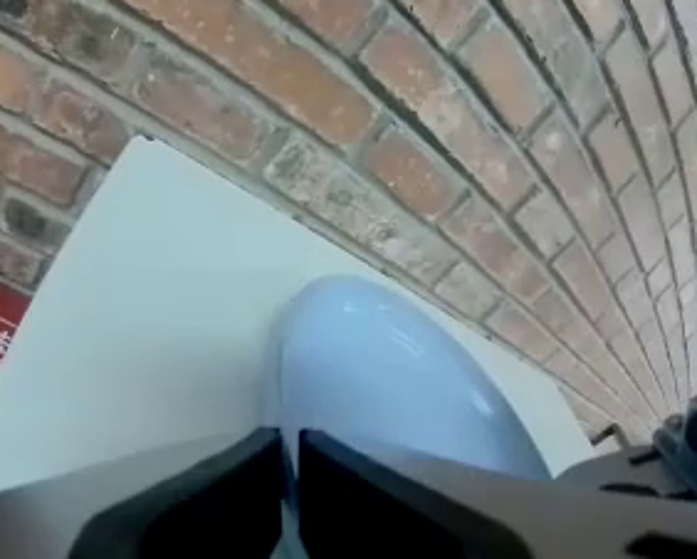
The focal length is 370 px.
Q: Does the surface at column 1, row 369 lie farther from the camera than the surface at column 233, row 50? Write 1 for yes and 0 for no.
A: 0
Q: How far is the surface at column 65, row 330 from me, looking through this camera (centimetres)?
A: 11.4 centimetres
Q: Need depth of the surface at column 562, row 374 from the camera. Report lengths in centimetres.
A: 72.8 centimetres
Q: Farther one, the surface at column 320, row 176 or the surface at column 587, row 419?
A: the surface at column 587, row 419
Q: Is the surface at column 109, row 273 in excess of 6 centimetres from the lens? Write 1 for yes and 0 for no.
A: 1
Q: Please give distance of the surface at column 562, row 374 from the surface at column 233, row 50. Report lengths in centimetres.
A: 80.4 centimetres
